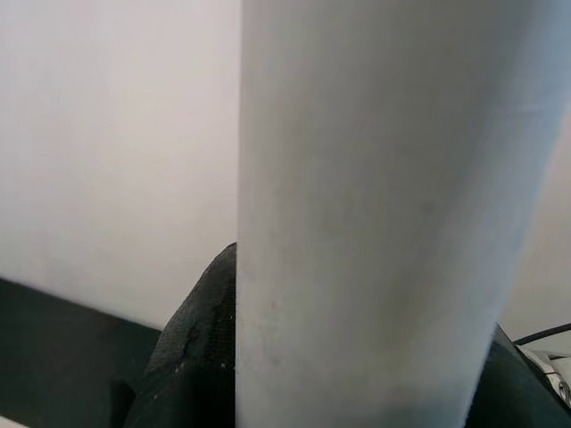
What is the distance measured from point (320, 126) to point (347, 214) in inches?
0.57

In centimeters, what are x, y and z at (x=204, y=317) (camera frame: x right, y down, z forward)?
(-1.6, 2.0, 6.8)

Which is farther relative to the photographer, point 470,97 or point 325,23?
point 325,23

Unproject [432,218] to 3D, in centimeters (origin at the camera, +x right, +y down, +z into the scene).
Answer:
(2.1, 0.1, 5.3)

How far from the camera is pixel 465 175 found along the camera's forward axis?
0.054 m

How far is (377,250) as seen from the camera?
0.052m

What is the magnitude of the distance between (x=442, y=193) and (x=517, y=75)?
0.093ft

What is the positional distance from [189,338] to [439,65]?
0.060 meters

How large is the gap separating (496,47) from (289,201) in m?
0.038

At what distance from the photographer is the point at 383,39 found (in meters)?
0.053

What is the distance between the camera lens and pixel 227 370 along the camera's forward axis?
61 mm

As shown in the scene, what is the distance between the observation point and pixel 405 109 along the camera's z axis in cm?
5.2

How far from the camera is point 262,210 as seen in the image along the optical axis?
2.43 inches

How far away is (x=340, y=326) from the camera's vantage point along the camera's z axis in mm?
56

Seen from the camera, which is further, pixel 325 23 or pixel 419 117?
pixel 325 23

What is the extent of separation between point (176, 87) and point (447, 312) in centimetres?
41.5

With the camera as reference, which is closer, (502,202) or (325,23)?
(502,202)

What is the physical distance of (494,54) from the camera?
0.175 feet

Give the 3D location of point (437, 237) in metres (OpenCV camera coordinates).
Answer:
(0.022, 0.004, 0.053)

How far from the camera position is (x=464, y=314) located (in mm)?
58

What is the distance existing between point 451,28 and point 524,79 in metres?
0.022
